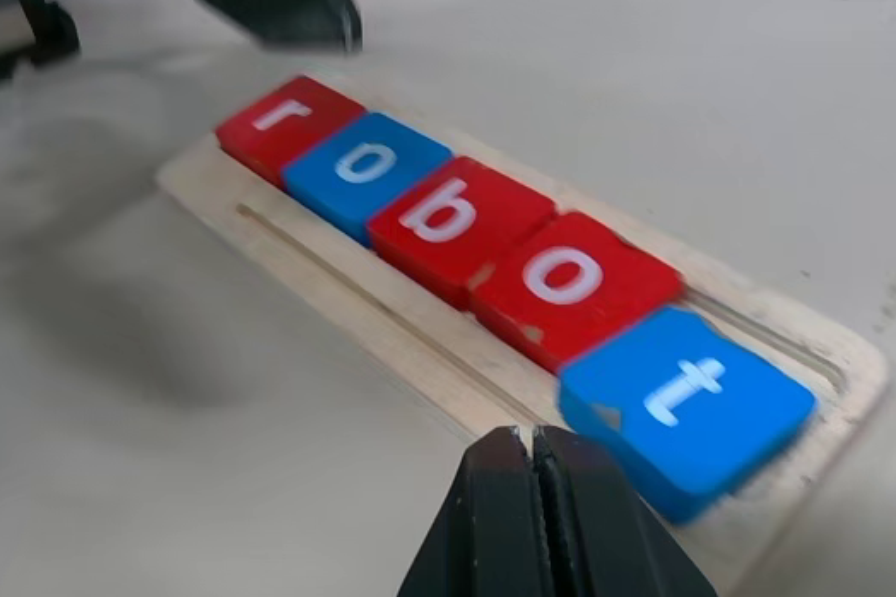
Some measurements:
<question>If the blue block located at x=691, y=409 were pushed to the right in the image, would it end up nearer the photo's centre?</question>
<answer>no</answer>
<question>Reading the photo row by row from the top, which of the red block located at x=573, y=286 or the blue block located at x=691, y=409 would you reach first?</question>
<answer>the red block</answer>
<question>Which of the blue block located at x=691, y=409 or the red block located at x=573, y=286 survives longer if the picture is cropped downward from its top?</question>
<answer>the blue block</answer>
